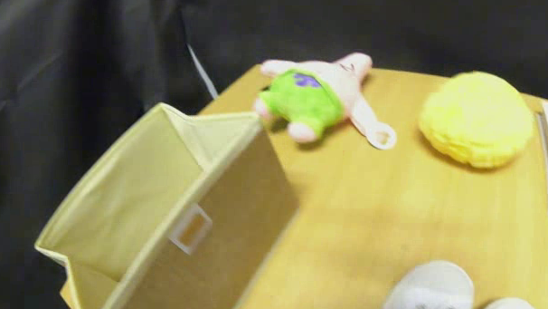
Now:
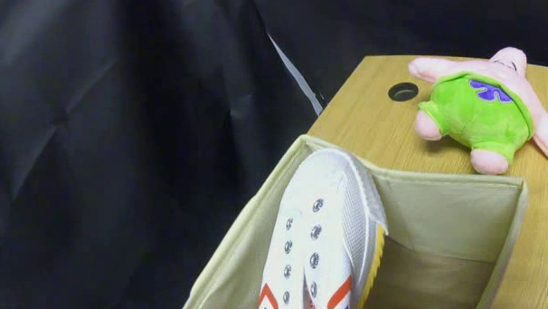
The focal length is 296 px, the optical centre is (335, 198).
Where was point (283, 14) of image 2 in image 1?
[202, 25]
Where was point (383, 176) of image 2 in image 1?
[190, 122]
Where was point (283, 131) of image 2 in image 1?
hidden
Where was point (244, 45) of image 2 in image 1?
[164, 49]
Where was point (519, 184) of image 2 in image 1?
[260, 120]
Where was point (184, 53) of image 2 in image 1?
[116, 51]
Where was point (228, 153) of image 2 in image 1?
hidden
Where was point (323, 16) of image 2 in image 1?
[232, 29]
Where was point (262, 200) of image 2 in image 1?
[121, 140]
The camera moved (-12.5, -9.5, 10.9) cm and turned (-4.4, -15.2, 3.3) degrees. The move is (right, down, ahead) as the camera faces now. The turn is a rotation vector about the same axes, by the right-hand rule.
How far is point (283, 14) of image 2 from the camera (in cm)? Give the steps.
Match in image 1: (202, 25)
Lens distortion: too large to triangulate
Estimated depth: about 68.7 cm
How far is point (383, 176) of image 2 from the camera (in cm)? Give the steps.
Match in image 1: (190, 122)
Lens distortion: too large to triangulate
Estimated depth: about 22.7 cm
